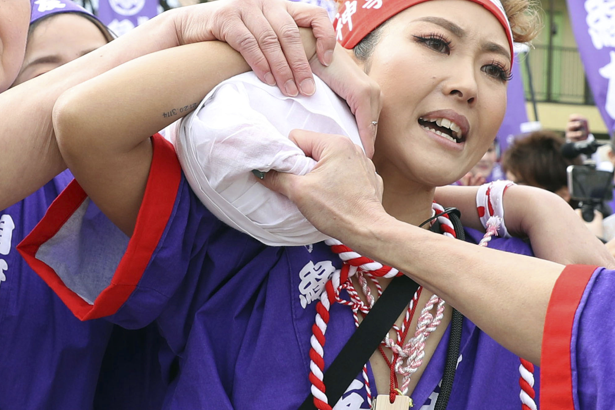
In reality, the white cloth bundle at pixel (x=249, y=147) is 162 millimeters wide.
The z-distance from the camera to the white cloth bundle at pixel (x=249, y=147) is 1182 millimeters.
